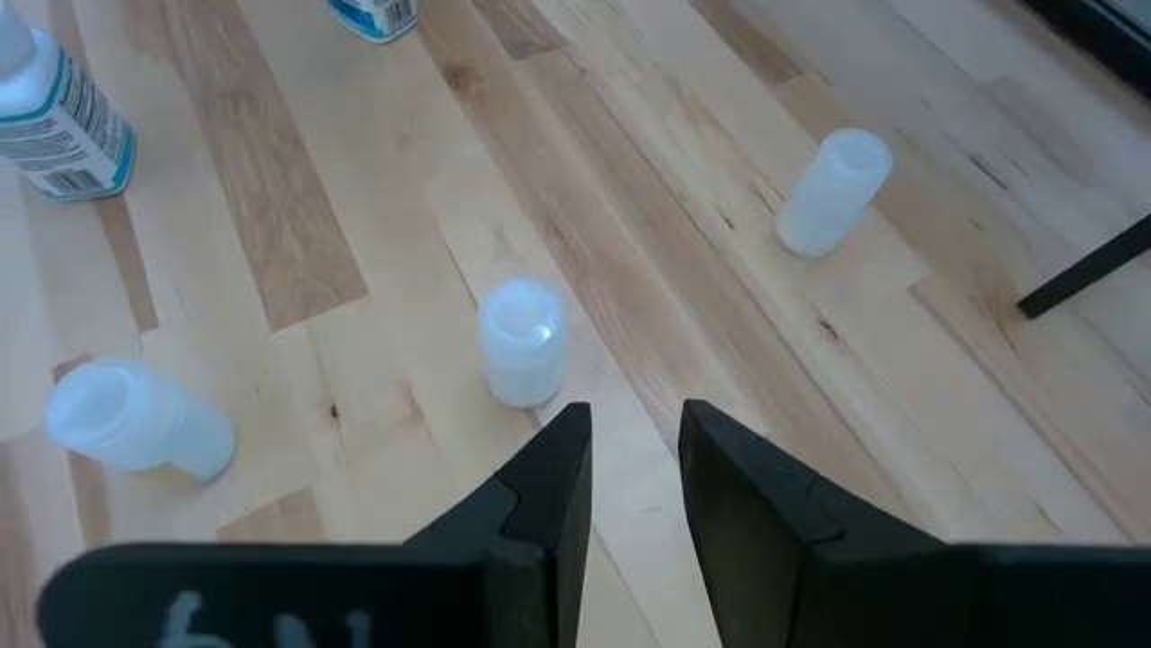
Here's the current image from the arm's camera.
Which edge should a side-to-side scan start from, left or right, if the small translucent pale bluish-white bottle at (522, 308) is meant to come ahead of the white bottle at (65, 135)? Right.
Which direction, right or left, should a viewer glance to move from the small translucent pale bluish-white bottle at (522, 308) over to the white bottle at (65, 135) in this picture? Left.
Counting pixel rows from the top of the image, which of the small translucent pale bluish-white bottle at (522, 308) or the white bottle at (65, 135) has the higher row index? The small translucent pale bluish-white bottle.
